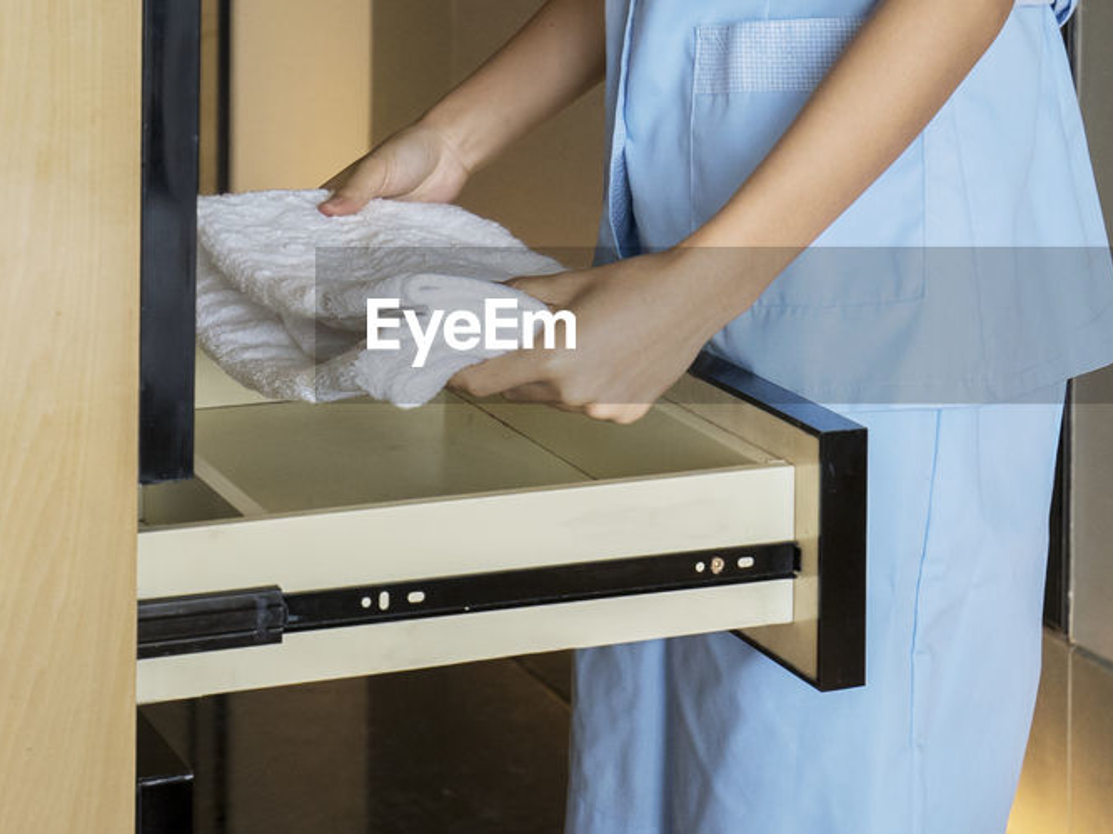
Query: How far does the camera sit from the open drawer at x=498, y=534?
1. 3 ft 2. 9 ft 3. 4 ft 4. 6 ft
Result: 4
Query: How far from the black metal drawer hardware at x=439, y=594 is the white terry towel at x=331, y=289? A rough figure will do.
Result: 1 ft.
